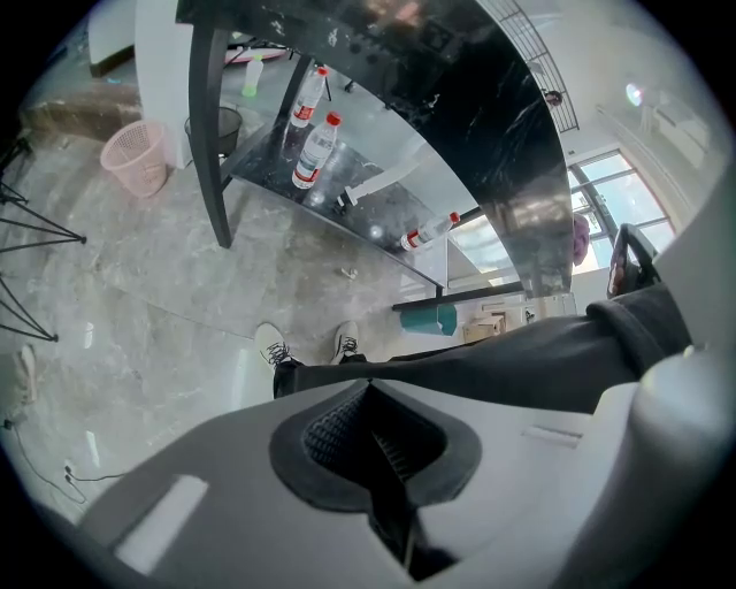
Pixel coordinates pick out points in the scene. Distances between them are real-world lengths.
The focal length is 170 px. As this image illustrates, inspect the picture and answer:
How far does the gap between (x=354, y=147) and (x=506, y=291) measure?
0.792 metres

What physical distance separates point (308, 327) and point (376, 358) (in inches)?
16.36

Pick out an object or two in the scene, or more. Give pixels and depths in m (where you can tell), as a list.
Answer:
- pink mesh basket [125, 157]
- teal bin [427, 320]: 0.888 m
- low shelf [380, 217]: 0.594 m

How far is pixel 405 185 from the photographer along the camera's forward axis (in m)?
0.710

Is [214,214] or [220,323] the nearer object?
[214,214]

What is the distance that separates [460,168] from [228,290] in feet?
2.525

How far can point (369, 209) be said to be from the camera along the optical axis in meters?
0.571

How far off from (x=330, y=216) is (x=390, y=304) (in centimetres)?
66.9

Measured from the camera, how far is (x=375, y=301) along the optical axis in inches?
38.05

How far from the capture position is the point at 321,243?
2.684ft

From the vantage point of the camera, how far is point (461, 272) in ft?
4.492

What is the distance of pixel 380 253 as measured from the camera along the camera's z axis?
1033 mm

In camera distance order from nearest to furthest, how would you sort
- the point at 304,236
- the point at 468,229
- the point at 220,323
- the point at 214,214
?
1. the point at 214,214
2. the point at 220,323
3. the point at 304,236
4. the point at 468,229

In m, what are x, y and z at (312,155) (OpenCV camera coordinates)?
(-0.127, -0.316, 0.327)

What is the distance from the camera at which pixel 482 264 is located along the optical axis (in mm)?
1247

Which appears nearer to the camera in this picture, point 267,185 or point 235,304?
point 267,185

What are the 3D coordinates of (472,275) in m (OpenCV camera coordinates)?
(0.901, -0.157, 1.369)

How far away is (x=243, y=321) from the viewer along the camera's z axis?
22.75 inches
